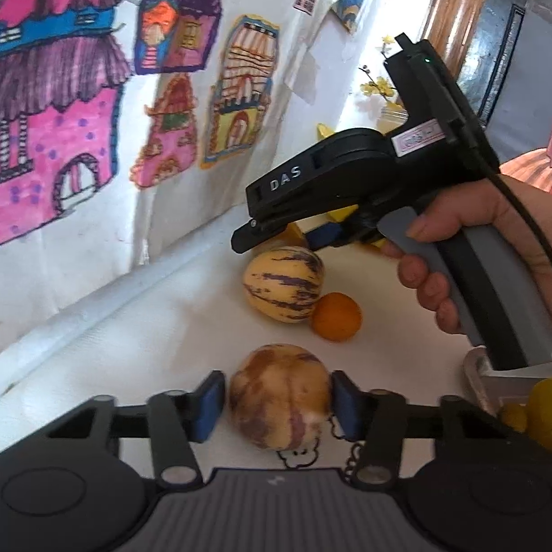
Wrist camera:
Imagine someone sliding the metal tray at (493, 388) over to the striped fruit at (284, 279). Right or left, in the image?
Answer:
Left.
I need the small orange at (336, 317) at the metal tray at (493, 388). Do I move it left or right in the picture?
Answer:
Right.
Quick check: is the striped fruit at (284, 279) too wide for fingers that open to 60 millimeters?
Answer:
No.
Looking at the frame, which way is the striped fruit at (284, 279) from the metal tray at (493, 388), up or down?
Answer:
Up.
